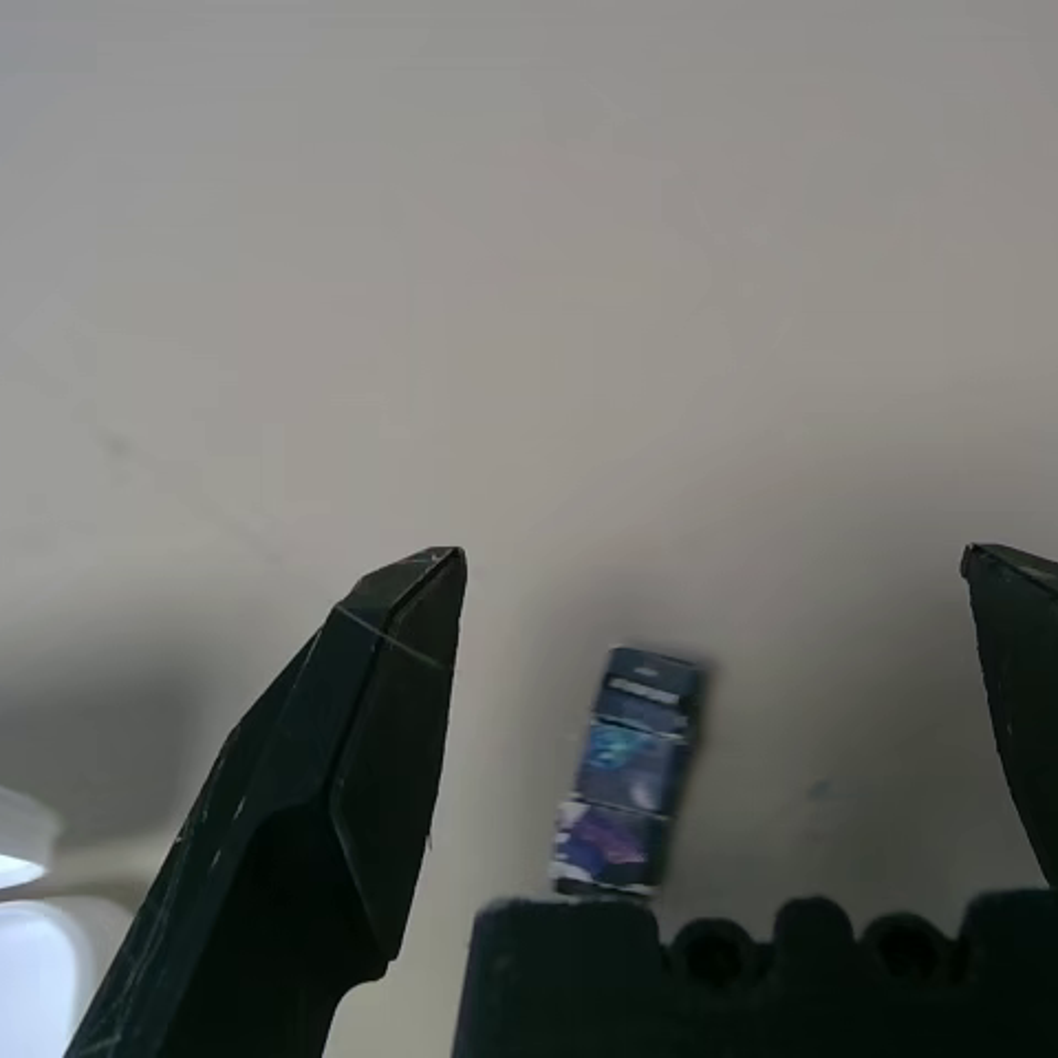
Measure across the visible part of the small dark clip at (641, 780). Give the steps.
Actual span ≈ 1.8 cm
Edge pixels: (577, 763), (682, 791)
Apparent span = √((682 - 577)² + (791 - 763)²) = 109 px
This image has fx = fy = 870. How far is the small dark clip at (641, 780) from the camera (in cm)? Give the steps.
Distance from the camera = focal length × actual span / apparent span = 870 × 1.8 / 109 = 14.4 cm
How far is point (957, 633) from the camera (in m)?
0.16
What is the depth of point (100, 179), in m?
0.23
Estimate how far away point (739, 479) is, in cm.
17.5
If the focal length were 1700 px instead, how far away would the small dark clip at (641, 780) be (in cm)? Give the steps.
Distance from the camera = focal length × actual span / apparent span = 1700 × 1.8 / 109 = 28.1 cm
